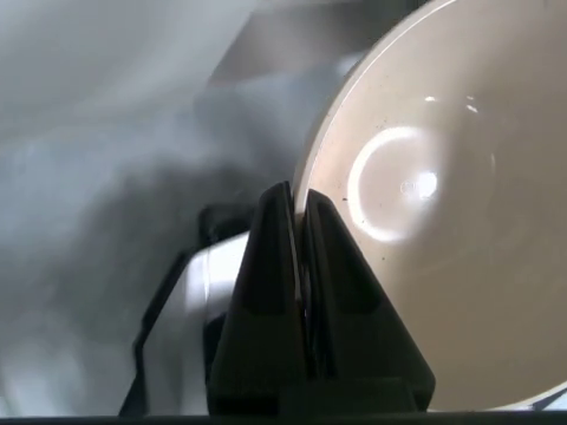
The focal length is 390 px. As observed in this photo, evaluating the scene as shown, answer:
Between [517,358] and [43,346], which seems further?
[43,346]

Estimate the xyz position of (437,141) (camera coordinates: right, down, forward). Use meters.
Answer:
(0.069, -0.032, 0.177)

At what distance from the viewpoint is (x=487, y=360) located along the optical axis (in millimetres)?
162

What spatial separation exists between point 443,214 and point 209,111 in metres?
0.608

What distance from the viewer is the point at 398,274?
0.595 feet

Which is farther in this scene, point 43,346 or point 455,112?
point 43,346

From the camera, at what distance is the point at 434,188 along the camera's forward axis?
18.3cm

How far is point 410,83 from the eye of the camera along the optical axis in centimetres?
15.4

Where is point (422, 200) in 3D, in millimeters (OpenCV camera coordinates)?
(65, -6, 183)

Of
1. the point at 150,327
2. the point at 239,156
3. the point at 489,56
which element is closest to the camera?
the point at 489,56

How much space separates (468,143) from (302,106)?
646mm

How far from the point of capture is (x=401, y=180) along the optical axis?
0.587 ft

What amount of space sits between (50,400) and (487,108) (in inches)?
33.54

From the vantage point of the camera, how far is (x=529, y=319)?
169mm

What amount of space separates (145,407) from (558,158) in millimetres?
577

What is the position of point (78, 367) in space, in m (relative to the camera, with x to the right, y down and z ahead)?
(-0.392, 0.297, 0.707)

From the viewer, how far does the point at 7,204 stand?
2.002 feet

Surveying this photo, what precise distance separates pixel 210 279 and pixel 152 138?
0.301 metres

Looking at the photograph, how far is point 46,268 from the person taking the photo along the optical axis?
657 mm

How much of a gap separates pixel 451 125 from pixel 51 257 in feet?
2.283

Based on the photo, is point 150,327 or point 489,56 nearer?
point 489,56

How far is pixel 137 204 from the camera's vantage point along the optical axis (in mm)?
702

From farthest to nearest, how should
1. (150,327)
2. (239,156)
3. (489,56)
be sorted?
(239,156), (150,327), (489,56)
